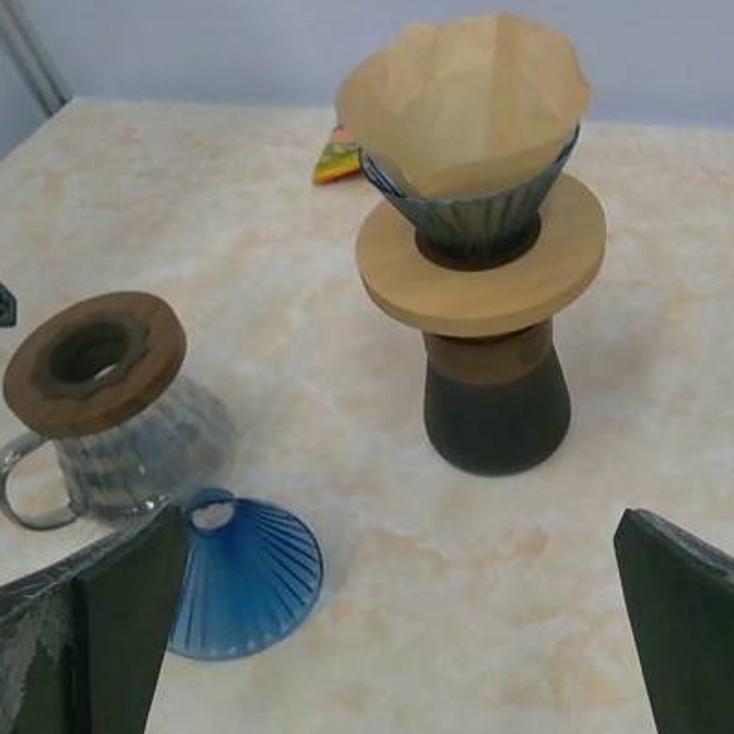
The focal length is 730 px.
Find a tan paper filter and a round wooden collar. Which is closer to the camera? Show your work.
Tan paper filter: pixel (466, 106), depth ≈ 33.3 cm
Round wooden collar: pixel (110, 354), depth ≈ 41.1 cm
Comparison: 33.3 < 41.1
Closer: tan paper filter
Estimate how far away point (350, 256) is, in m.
0.584
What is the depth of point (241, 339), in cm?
54.3
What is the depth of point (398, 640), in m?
0.379
